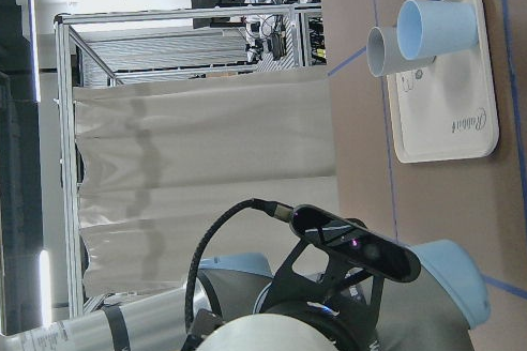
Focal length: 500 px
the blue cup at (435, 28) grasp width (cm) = 6.5
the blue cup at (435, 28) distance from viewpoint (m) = 0.600
